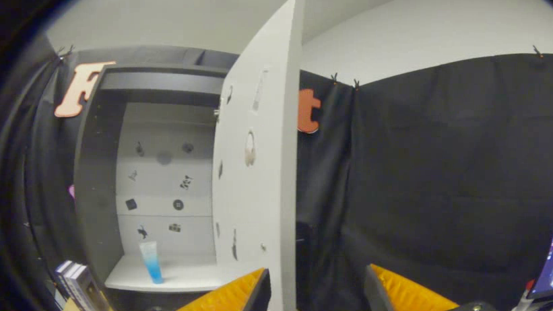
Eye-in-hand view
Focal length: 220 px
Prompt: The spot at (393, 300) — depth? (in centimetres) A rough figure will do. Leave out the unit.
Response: 8

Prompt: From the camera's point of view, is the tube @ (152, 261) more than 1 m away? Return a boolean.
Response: false

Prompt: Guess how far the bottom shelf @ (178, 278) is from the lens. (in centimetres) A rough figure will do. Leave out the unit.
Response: 48

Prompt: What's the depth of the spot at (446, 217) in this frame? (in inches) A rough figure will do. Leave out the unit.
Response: 28

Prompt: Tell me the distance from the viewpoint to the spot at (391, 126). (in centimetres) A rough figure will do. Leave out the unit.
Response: 106

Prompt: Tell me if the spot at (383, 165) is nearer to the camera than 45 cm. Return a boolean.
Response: false

